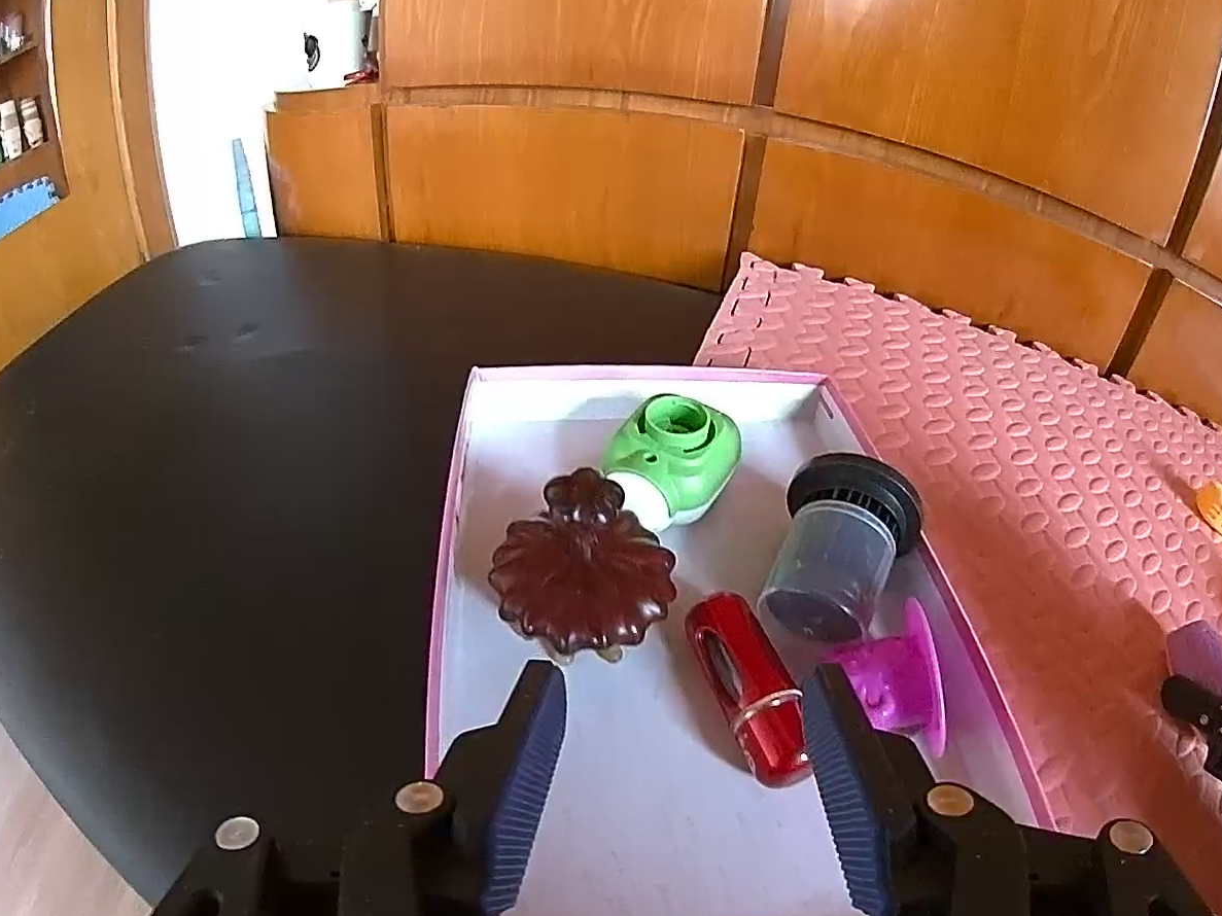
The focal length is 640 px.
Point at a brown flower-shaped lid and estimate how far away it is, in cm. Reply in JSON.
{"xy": [578, 584], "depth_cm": 20.7}
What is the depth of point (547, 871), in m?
0.167
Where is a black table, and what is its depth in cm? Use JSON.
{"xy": [171, 460], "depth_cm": 32.0}
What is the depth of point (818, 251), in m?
0.509
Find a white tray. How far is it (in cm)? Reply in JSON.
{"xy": [644, 872], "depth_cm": 17.1}
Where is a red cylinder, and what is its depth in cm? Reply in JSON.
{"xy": [747, 687], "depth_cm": 19.9}
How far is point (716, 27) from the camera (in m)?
0.396
